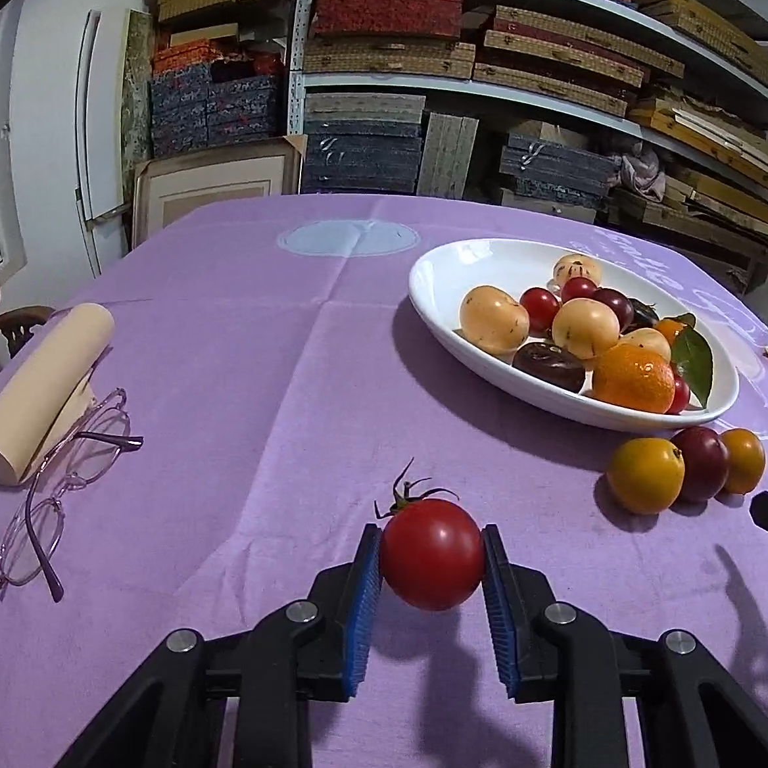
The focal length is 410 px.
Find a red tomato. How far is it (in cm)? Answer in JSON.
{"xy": [432, 553], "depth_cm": 9.9}
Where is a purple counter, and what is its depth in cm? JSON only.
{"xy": [234, 394], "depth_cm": 21.2}
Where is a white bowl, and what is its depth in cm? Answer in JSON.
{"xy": [463, 275], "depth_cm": 31.3}
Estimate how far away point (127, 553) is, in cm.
13.3
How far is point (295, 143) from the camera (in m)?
0.970
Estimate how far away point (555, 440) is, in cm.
21.5
